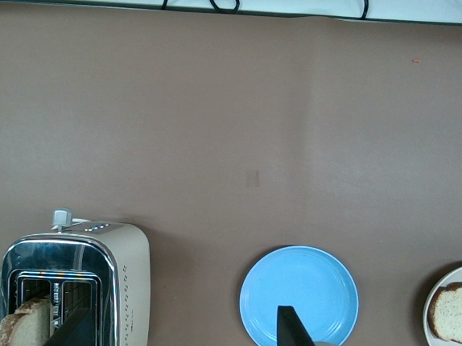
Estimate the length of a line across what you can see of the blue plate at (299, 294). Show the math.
Physical size ~ 19.9 cm
Opposite edges: (240, 310), (356, 286)
Size in pixels = sqrt((356 - 240)**2 + (310 - 286)**2) = 118 px
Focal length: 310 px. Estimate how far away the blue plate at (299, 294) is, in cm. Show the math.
Depth = focal length * physical size / size in pixels = 310 * 19.9 / 118 = 52.3 cm
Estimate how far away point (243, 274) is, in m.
0.550
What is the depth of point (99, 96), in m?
0.556
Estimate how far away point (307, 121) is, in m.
0.538
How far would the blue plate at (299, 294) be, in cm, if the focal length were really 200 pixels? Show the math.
Depth = focal length * physical size / size in pixels = 200 * 19.9 / 118 = 33.7 cm
